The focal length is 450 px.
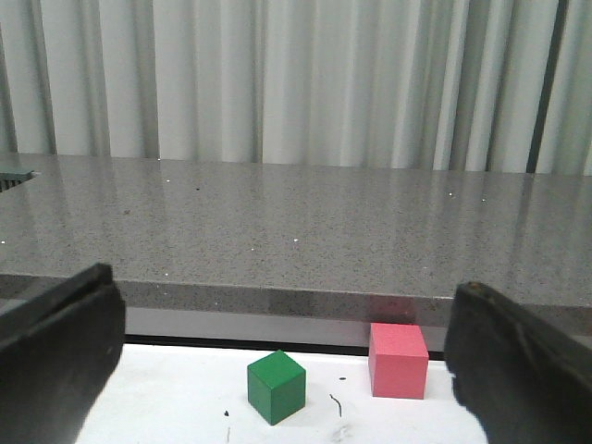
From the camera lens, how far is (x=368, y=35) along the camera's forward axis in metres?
1.076

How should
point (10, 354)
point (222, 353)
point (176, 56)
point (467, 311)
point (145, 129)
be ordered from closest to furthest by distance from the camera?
point (10, 354), point (467, 311), point (222, 353), point (176, 56), point (145, 129)

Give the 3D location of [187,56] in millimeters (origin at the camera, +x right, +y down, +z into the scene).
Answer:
(-274, -362, 1142)

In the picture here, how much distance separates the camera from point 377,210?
863mm

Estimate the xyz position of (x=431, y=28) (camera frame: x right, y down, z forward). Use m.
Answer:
(0.316, -0.405, 1.070)

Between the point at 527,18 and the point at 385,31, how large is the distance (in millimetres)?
316

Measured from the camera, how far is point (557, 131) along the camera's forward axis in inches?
43.66

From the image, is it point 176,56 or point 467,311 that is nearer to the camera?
point 467,311

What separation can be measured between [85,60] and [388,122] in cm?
79.5

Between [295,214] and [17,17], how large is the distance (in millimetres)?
891

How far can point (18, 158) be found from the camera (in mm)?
1184

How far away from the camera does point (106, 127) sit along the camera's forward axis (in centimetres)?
121.9

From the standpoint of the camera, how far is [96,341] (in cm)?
8.6

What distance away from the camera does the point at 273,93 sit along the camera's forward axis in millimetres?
1135

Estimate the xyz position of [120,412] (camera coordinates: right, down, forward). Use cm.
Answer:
(-19.5, 23.4, 50.7)

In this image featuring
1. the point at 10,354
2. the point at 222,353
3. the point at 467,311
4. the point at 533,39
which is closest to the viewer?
the point at 10,354

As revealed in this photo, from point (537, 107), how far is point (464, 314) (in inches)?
45.92

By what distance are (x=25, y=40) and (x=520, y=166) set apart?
4.219 ft

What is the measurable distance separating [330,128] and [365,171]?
5.79 inches

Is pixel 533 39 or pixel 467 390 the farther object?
pixel 533 39

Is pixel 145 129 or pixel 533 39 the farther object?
pixel 145 129

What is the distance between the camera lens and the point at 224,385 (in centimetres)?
54.7

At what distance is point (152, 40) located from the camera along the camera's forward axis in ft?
3.759
